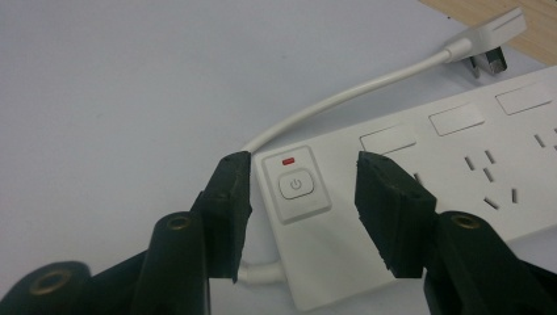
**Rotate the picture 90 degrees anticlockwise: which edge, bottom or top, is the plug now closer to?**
top

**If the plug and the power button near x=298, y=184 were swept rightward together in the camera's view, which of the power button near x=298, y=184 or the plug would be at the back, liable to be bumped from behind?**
the power button

